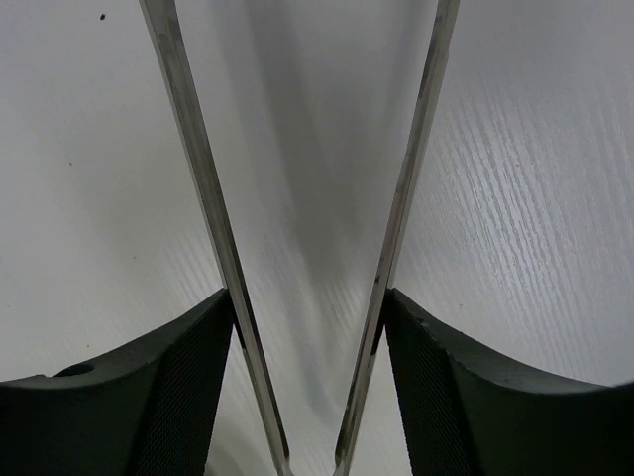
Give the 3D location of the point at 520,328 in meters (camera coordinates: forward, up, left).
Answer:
(0.168, -0.038, -0.089)

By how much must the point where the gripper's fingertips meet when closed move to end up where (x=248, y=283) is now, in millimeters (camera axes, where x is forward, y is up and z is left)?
(33, 1, 29)

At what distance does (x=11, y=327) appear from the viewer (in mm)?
216

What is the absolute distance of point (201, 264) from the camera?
7.26 inches

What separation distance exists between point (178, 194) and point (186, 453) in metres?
0.114

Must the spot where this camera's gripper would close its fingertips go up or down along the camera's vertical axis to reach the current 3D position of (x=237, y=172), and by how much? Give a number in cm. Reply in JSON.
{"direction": "up", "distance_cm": 5.0}

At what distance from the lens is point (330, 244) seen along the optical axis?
170mm

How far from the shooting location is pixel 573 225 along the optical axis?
152mm

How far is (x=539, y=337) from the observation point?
0.168m

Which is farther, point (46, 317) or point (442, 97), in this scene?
point (46, 317)

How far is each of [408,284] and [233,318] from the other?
0.250ft

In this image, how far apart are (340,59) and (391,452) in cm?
18.9

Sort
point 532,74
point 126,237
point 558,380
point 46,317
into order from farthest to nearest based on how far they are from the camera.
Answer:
point 46,317, point 126,237, point 532,74, point 558,380

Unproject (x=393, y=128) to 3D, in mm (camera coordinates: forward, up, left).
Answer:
(152, 44, -30)

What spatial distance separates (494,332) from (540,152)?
0.257 ft

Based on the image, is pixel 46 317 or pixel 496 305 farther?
pixel 46 317

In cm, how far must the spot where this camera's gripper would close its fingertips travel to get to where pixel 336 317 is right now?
3.7

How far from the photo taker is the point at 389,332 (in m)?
0.142

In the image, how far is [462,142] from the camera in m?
0.150

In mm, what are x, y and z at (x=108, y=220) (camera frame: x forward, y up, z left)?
(186, 10, 100)

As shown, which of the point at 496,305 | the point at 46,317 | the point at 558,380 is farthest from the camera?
the point at 46,317

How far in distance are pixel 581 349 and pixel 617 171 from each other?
7.7 cm

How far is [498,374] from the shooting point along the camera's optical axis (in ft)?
0.240

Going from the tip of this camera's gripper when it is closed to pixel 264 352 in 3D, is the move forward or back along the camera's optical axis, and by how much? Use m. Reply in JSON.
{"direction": "forward", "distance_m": 0.044}

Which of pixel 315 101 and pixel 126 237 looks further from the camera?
pixel 126 237

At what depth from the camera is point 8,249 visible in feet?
0.658

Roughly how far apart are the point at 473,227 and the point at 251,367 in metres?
0.126
